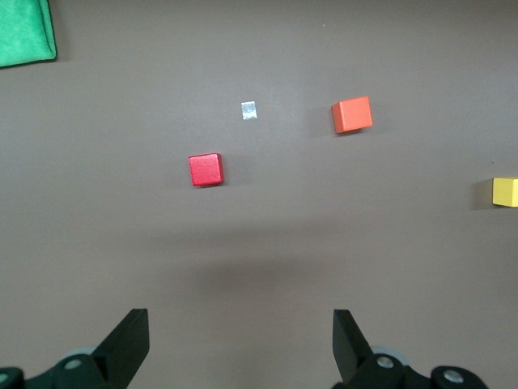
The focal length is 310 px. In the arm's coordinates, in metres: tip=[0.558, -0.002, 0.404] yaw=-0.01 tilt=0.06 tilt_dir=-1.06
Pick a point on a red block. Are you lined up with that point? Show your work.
Red block: pixel (205, 166)
Where the gripper would land: (249, 201)
Error right in the image ≈ -0.071 m
Error up in the image ≈ 0.066 m
Image right, in the arm's axes = (cos(yaw), sin(yaw)) = (cos(-0.01), sin(-0.01)) = (1.000, -0.010)
Image up, in the arm's axes = (-sin(yaw), cos(yaw)) = (0.010, 1.000)
Move = error right × image right + error up × image up = -0.071 × (1.000, -0.010) + 0.066 × (0.010, 1.000) = (-0.070, 0.067) m
Goal = tip + move = (0.558, -0.002) + (-0.070, 0.067) = (0.488, 0.065) m
Length of the move = √((-0.070)² + 0.067²) = 0.097 m
Lined up (within 0.02 m)? 0.097 ≥ 0.02, so no
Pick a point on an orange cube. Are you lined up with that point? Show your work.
Orange cube: pixel (351, 113)
Where the gripper would land: (249, 201)
Error right in the image ≈ 0.172 m
Error up in the image ≈ 0.149 m
Image right, in the arm's axes = (cos(yaw), sin(yaw)) = (cos(-0.01), sin(-0.01)) = (1.000, -0.010)
Image up, in the arm's axes = (-sin(yaw), cos(yaw)) = (0.010, 1.000)
Move = error right × image right + error up × image up = 0.172 × (1.000, -0.010) + 0.149 × (0.010, 1.000) = (0.173, 0.147) m
Goal = tip + move = (0.558, -0.002) + (0.173, 0.147) = (0.731, 0.145) m
Length of the move = √(0.173² + 0.147²) = 0.227 m
Lined up (within 0.02 m)? 0.227 ≥ 0.02, so no
